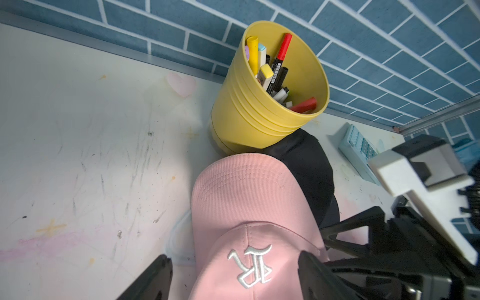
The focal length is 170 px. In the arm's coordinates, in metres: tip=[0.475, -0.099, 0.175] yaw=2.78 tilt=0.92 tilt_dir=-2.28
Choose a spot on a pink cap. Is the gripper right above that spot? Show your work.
Pink cap: pixel (254, 223)
Going straight down, the gripper lands at: (185, 241)
Offset right in the picture ≈ 0.052 m
Offset up in the picture ≈ 0.020 m
Picture right, in the arm's axes = (cos(yaw), sin(yaw)) = (cos(2.78), sin(2.78)) = (-0.935, 0.354)
Picture up, in the arm's axes = (-sin(yaw), cos(yaw)) = (-0.354, -0.935)
Move = offset right × picture right + offset up × picture up = 0.052 × (-0.935, 0.354) + 0.020 × (-0.354, -0.935) = (-0.056, 0.000) m
Target = tip + move = (0.475, -0.099) + (-0.056, 0.000) = (0.419, -0.099) m
Distance to move = √((-0.056)² + 0.000²) = 0.056 m
Lined up (within 0.02 m)? 0.056 ≥ 0.02, so no
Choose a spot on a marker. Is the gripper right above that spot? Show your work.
Marker: pixel (287, 38)
Going straight down, the gripper lands at: (185, 241)
Offset right in the picture ≈ 0.074 m
Offset up in the picture ≈ 0.220 m
Picture right, in the arm's axes = (cos(yaw), sin(yaw)) = (cos(2.78), sin(2.78)) = (-0.935, 0.354)
Picture up, in the arm's axes = (-sin(yaw), cos(yaw)) = (-0.354, -0.935)
Move = offset right × picture right + offset up × picture up = 0.074 × (-0.935, 0.354) + 0.220 × (-0.354, -0.935) = (-0.147, -0.180) m
Target = tip + move = (0.475, -0.099) + (-0.147, -0.180) = (0.328, -0.279) m
Distance to move = √((-0.147)² + (-0.180)²) = 0.232 m
Lined up (within 0.02 m)? 0.232 ≥ 0.02, so no
